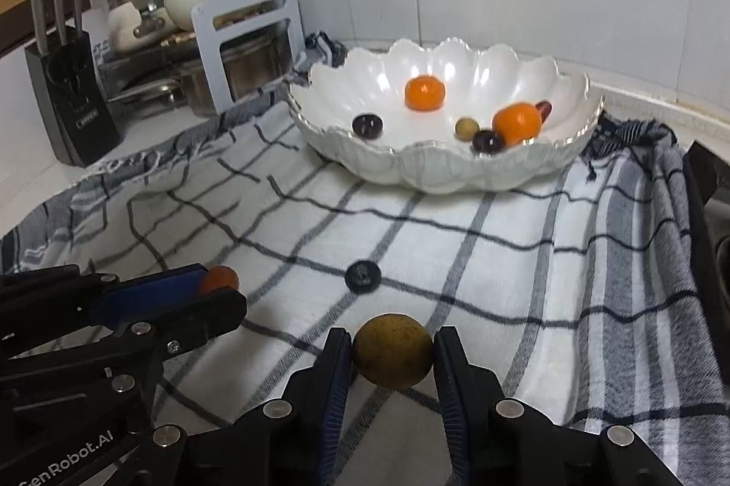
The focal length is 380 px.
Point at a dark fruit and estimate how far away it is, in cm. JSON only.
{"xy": [362, 276], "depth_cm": 22.2}
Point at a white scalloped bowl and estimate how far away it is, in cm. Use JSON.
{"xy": [569, 86], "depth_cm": 33.0}
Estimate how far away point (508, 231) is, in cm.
25.8
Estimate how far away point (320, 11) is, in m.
0.493
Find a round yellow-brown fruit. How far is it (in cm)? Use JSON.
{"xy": [392, 351], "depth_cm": 11.3}
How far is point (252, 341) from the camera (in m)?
0.203
